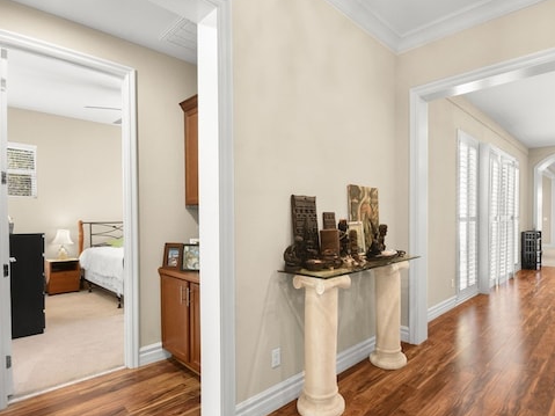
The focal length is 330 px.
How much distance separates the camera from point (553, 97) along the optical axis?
4431 millimetres

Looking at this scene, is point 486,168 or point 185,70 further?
point 486,168

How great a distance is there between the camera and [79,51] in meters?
2.85

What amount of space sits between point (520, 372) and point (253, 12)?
3241 mm

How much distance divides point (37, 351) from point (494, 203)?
6387 millimetres

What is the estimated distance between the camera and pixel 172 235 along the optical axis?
10.5 feet

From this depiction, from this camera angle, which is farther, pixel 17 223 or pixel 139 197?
pixel 17 223

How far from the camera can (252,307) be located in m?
2.04

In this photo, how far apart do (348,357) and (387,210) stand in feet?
4.52

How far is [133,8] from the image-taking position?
2.61 metres

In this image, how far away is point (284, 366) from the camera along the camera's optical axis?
2205 millimetres

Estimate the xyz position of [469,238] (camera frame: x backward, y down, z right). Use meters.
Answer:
(-4.65, 0.45, 2.85)

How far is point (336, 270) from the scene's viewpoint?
6.89 ft

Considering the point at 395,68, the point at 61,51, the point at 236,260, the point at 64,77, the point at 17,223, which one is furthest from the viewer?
the point at 17,223

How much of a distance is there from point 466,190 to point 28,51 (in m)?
4.94

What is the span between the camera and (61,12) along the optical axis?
2.70 meters

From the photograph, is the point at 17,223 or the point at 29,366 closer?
the point at 29,366

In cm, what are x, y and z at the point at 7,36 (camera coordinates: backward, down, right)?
(-254, -115, -180)

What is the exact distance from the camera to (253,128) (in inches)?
82.1

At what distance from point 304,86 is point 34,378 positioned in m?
3.03

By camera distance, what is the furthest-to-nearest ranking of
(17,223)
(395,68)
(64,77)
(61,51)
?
(17,223) → (64,77) → (395,68) → (61,51)

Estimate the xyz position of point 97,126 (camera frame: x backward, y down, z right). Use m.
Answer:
(-6.70, -1.49, -3.28)

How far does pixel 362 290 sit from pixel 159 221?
1903 millimetres
